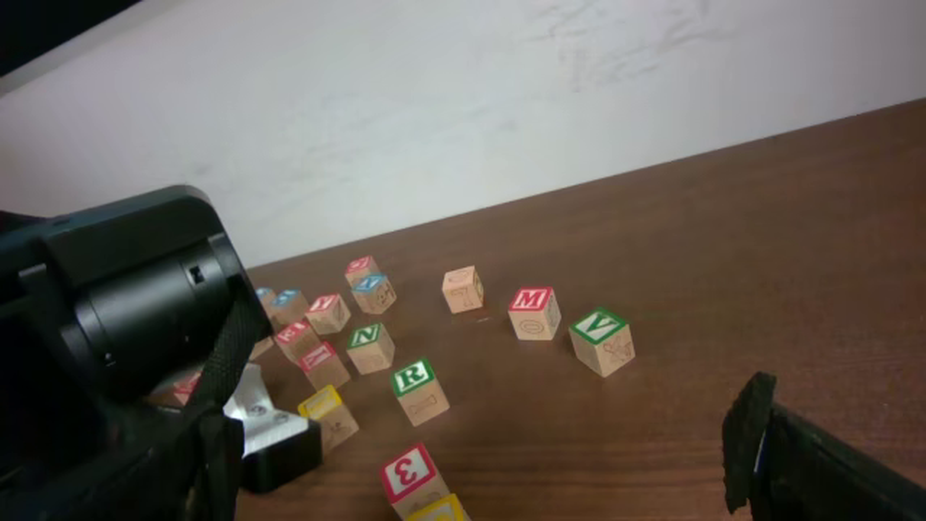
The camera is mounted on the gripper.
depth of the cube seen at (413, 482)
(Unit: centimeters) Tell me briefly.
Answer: I'd say 26.6 centimetres.
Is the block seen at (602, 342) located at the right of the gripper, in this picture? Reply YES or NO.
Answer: YES
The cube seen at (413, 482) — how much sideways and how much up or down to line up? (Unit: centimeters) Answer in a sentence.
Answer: Move 2.7 centimetres left and 15.5 centimetres down to align with the cube seen at (413, 482).
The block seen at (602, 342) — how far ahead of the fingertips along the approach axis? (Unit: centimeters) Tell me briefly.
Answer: Approx. 18.7 centimetres.
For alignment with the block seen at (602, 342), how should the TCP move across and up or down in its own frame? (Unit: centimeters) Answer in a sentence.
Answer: It's 9.3 centimetres right and 10.6 centimetres down in the gripper's frame.
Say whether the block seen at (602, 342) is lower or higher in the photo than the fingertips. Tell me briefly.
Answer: The block seen at (602, 342) is higher in the photo.
